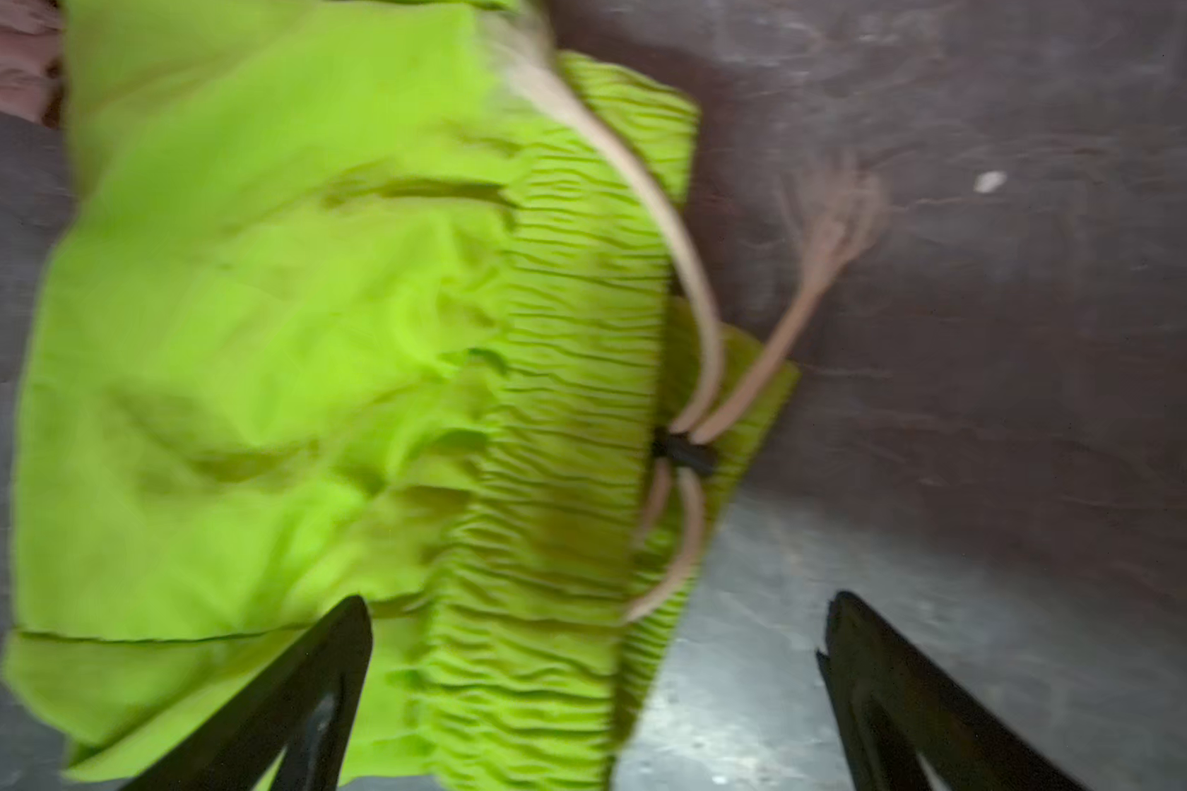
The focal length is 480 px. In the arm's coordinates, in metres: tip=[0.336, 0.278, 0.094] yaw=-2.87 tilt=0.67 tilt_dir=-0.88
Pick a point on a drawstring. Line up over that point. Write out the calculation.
Drawstring: at (846, 203)
Going straight down, the gripper lands at: (625, 576)
Offset right in the image: about 0.068 m
Offset up in the image: about 0.108 m
Image right, in the arm's axes = (cos(yaw), sin(yaw)) = (cos(-2.87), sin(-2.87)) = (-0.963, -0.268)
Image up, in the arm's axes = (-sin(yaw), cos(yaw)) = (0.268, -0.963)
Move = offset right * image right + offset up * image up = 0.068 * (-0.963, -0.268) + 0.108 * (0.268, -0.963) = (-0.037, -0.122) m
Goal = tip + move = (0.336, 0.278) + (-0.037, -0.122) = (0.299, 0.156) m
Length of the move = sqrt((-0.037)^2 + (-0.122)^2) = 0.127 m
Already lined up (within 0.02 m)? 0.127 >= 0.02, so no
